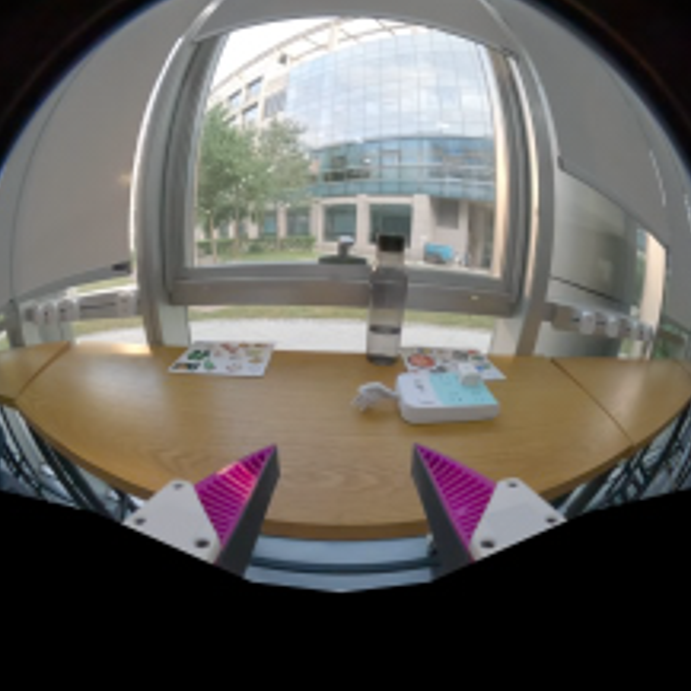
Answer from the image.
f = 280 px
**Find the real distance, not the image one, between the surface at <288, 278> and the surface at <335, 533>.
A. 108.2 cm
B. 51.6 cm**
B.

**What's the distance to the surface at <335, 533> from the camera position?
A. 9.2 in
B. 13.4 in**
A.

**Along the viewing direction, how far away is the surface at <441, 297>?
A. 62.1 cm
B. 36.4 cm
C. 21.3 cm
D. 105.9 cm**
A.

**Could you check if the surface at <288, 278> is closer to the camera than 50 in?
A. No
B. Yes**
B.

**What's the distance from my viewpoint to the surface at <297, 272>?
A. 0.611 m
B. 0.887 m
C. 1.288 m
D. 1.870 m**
A.

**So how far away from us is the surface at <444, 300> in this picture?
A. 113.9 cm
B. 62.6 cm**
B.

